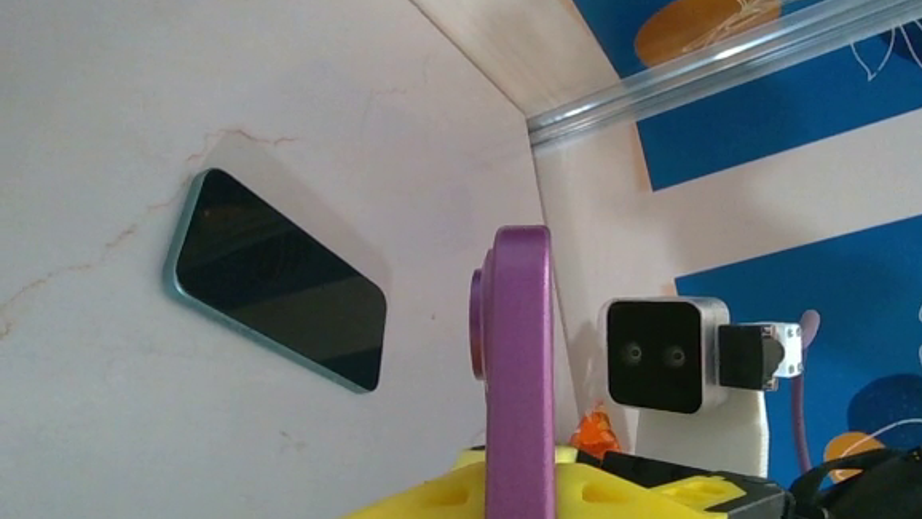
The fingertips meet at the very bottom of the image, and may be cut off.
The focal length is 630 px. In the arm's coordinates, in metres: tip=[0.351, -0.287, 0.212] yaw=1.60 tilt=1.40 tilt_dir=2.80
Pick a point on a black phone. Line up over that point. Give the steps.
Black phone: pixel (279, 304)
Spot straight below the gripper: left of the picture
Error right in the picture ≈ 0.090 m
Error up in the picture ≈ 0.156 m
Picture right, in the arm's axes = (cos(yaw), sin(yaw)) = (cos(1.60), sin(1.60)) = (-0.029, 1.000)
Picture up, in the arm's axes = (-sin(yaw), cos(yaw)) = (-1.000, -0.029)
Move = error right × picture right + error up × picture up = 0.090 × (-0.029, 1.000) + 0.156 × (-1.000, -0.029) = (-0.159, 0.085) m
Goal = tip + move = (0.351, -0.287) + (-0.159, 0.085) = (0.192, -0.202) m
Length of the move = √((-0.159)² + 0.085²) = 0.180 m
Lined up before moving (within 0.02 m)? 0.180 ≥ 0.02, so no
